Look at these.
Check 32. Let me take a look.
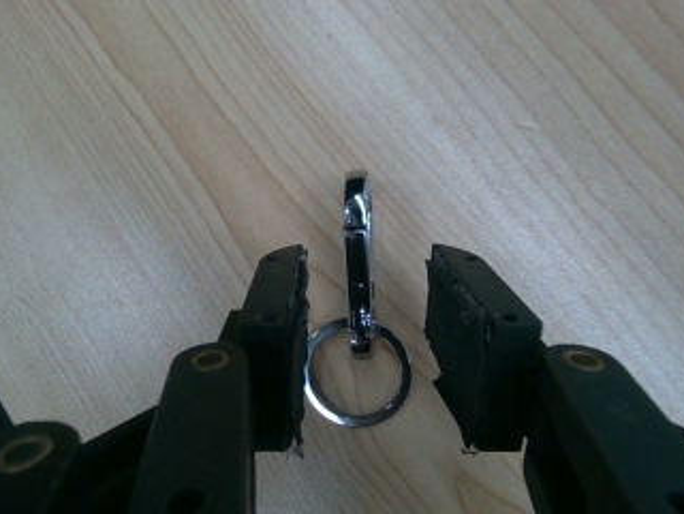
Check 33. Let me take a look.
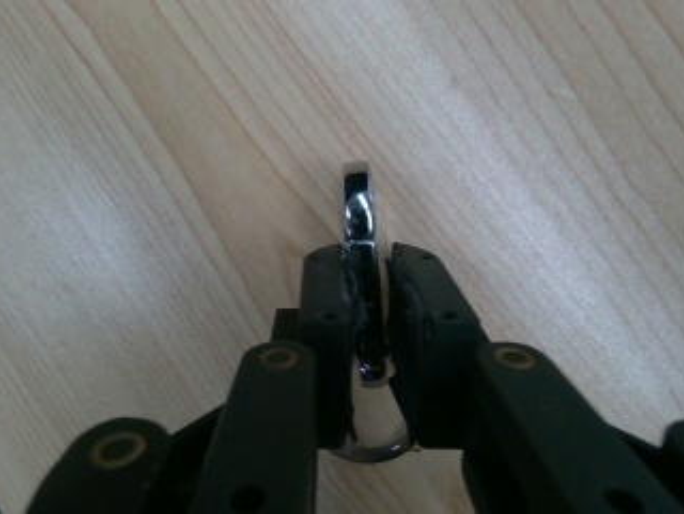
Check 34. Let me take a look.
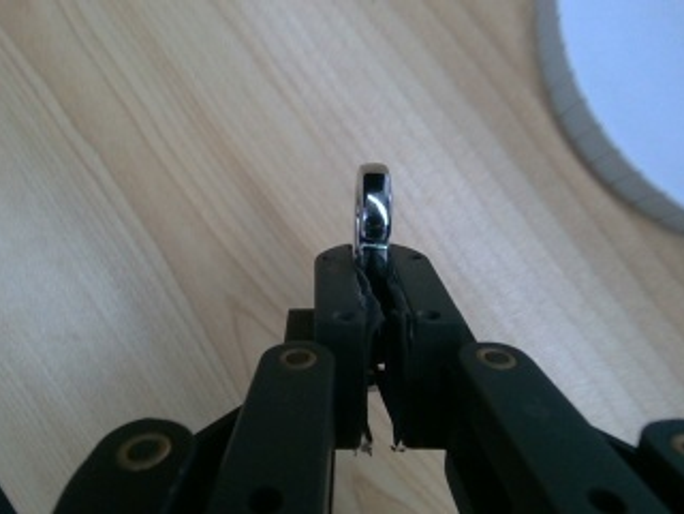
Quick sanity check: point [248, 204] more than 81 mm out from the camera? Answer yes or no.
yes
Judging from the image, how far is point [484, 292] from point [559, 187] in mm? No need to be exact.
47
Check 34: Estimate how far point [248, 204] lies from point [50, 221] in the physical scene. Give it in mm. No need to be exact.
71
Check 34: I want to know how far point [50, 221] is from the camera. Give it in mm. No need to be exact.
161
